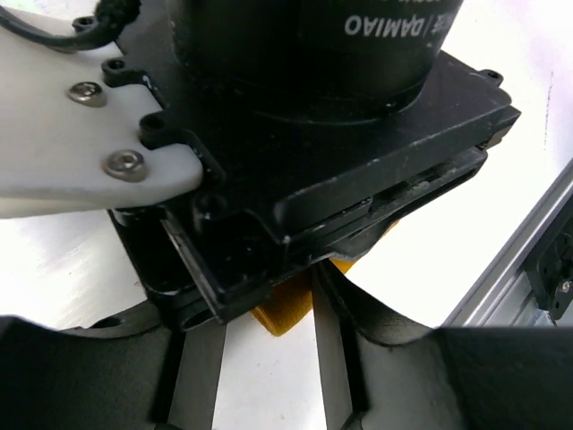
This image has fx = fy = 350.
point (87, 325) observed depth: 5.6 inches
point (527, 248) observed depth: 11.6 inches
point (44, 120) observed depth: 2.1 inches
point (125, 173) observed depth: 2.0 inches
point (48, 415) observed depth: 1.6 inches
point (21, 141) observed depth: 1.9 inches
